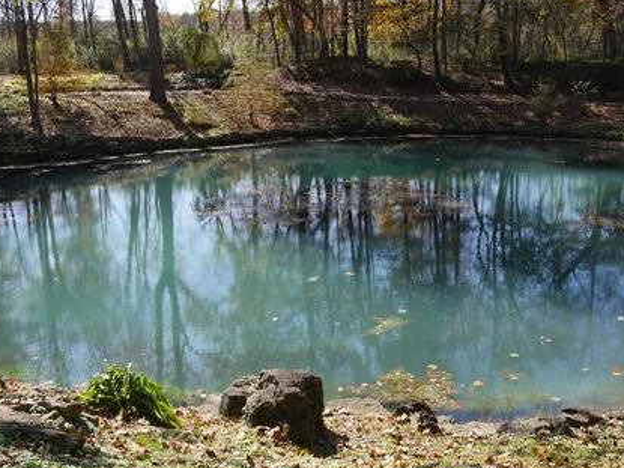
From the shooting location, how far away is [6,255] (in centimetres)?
1542

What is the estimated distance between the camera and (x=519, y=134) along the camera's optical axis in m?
31.9

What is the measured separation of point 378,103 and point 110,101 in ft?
38.2

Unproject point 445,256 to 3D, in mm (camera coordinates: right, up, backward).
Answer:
(2541, -428, -14318)

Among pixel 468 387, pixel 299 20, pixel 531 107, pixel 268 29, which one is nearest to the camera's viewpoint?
pixel 468 387

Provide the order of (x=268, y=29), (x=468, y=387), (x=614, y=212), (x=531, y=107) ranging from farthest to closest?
(x=268, y=29) → (x=531, y=107) → (x=614, y=212) → (x=468, y=387)

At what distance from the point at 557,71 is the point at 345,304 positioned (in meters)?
29.0

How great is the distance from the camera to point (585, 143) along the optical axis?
97.0 feet

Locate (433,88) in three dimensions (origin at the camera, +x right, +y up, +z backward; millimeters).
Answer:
(5960, 7139, -36870)

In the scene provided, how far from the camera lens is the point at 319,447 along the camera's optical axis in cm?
651

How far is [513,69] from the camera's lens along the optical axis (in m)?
37.5

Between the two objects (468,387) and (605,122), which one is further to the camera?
(605,122)

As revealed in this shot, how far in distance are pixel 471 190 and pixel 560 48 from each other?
3425 cm

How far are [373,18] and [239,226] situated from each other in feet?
74.3

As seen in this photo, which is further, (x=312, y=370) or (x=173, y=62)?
(x=173, y=62)

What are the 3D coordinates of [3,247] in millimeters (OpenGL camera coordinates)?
(-6289, -274, -15953)

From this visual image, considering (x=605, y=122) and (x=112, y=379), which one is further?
(x=605, y=122)

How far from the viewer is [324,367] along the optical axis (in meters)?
9.64

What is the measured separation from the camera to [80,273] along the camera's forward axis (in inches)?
557

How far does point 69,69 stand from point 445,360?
23.6 meters

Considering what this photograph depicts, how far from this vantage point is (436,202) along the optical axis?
64.2 ft

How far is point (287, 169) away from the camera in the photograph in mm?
25149

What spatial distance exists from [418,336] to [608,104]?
2658 cm
